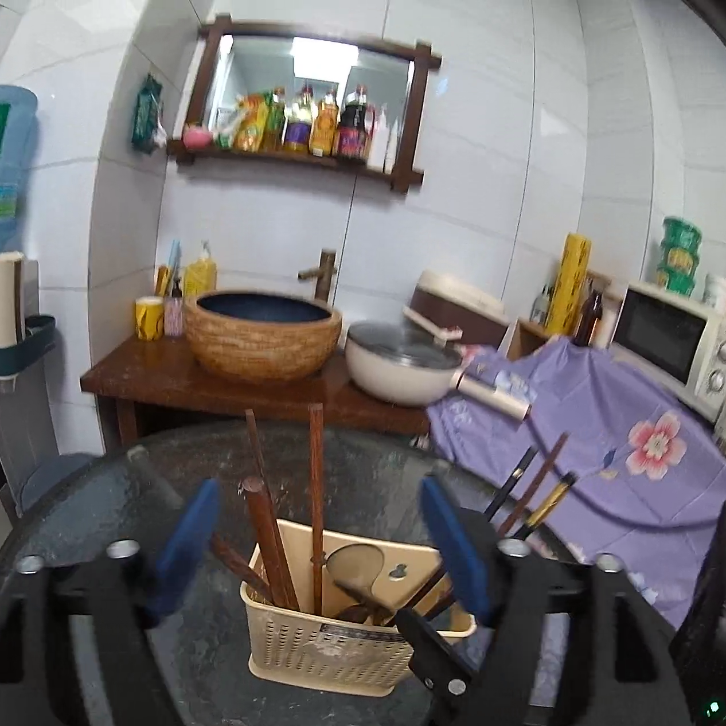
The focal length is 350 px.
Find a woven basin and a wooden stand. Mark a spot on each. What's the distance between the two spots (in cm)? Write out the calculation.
Woven basin: pixel (264, 332), depth ≈ 68.2 cm
Wooden stand: pixel (160, 378), depth ≈ 72.2 cm
Difference in the image plane ≈ 25.7 cm
Depth difference = 72.2 - 68.2 = 4.0 cm
Distance = √(difference in the image plane² + depth difference²) = √(25.7² + 4.0²) = 26.0 cm
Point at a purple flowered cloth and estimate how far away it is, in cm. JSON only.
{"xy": [608, 436], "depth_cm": 64.9}
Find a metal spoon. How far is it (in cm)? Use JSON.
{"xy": [355, 568], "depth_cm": 19.8}
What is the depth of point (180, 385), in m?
0.708
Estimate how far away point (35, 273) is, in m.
0.592
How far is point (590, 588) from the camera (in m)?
0.062
